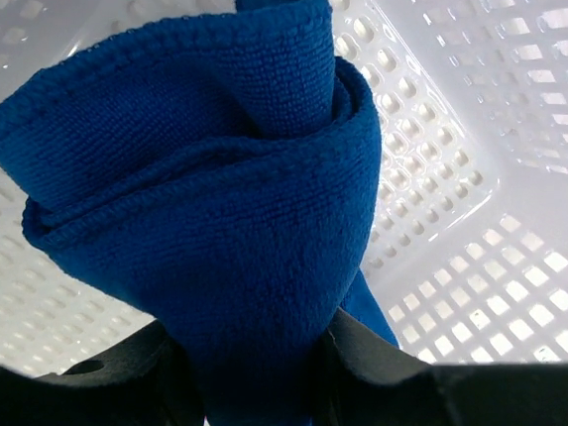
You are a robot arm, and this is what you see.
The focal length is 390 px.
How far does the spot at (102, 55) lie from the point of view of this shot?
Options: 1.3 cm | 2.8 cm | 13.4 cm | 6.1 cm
6.1 cm

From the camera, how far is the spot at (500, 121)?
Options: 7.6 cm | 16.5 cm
16.5 cm

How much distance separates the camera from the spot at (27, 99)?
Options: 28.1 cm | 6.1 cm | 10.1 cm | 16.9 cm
6.1 cm

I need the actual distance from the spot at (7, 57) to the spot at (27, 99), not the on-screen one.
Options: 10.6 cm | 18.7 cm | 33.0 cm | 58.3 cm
10.6 cm

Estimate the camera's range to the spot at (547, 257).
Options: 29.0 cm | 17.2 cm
17.2 cm

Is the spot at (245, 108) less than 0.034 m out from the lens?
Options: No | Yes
No

